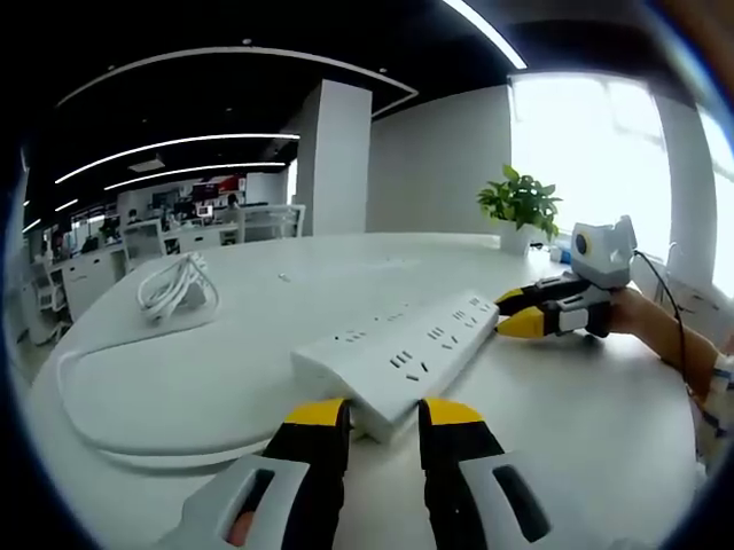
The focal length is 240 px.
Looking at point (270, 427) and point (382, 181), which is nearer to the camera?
point (270, 427)

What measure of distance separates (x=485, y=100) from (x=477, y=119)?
0.287 m

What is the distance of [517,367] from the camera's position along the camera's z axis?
178mm

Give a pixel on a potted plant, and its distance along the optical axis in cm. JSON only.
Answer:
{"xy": [522, 206], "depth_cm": 76.1}

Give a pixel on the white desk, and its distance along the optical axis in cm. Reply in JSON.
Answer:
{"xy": [264, 378], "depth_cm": 15.3}

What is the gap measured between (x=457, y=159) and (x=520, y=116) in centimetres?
95.7

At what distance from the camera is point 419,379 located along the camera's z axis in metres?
0.126

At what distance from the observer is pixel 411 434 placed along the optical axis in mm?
119

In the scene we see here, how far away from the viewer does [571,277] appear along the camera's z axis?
8.88 inches

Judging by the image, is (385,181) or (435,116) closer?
(435,116)

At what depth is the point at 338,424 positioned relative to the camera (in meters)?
0.081

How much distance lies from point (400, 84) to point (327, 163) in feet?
4.638

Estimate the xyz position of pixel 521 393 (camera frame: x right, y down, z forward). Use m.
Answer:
(0.108, 0.080, 0.147)

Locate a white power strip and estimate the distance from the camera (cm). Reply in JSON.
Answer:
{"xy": [401, 350], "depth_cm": 14.1}

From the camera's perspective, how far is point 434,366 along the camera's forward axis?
13.8 cm

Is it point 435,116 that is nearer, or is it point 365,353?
point 365,353

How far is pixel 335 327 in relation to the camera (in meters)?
0.240

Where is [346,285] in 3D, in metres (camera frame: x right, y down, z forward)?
(-0.046, -0.003, 0.366)

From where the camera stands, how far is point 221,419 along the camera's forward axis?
106 mm

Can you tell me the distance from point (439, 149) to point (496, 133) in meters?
0.794
